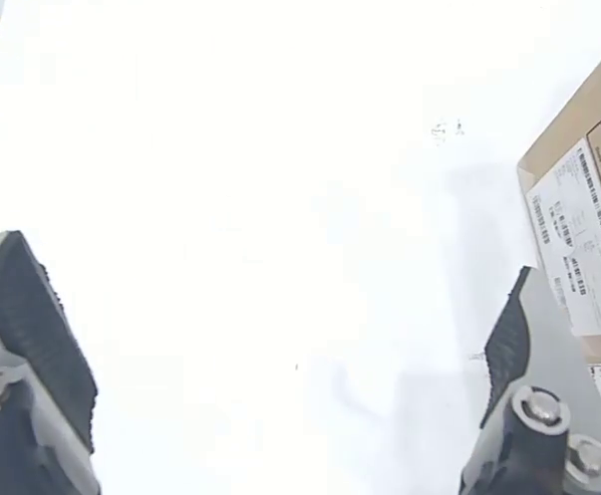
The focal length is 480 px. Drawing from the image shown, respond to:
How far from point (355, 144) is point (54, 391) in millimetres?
311

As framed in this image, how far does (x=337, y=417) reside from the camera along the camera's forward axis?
332mm

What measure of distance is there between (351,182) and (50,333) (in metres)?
0.288

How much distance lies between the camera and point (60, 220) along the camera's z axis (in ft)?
1.261

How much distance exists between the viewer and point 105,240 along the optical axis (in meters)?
0.377

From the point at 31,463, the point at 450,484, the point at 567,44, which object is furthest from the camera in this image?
the point at 567,44

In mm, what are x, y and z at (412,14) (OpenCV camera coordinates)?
(90, -187, 382)

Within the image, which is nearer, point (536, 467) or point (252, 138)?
point (536, 467)

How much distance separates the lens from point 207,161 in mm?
378

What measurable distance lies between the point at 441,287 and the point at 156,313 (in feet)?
0.694

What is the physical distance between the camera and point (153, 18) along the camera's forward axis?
0.409 metres

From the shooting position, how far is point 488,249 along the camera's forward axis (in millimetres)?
342

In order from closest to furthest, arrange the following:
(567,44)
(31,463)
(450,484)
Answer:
1. (31,463)
2. (450,484)
3. (567,44)

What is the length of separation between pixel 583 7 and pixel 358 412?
35.1 cm

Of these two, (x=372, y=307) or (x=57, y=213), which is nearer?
(x=372, y=307)

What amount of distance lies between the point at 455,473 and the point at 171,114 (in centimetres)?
34.4

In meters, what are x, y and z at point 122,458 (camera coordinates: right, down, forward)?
(-0.132, 0.157, 0.342)

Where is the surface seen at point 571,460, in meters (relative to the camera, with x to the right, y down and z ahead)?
(0.046, 0.036, 0.080)

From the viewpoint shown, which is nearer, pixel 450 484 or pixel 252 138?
pixel 450 484

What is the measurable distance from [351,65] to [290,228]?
141 mm

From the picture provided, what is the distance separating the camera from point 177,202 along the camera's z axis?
0.375 metres

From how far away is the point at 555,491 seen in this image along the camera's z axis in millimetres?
70

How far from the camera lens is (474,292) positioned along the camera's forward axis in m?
0.338
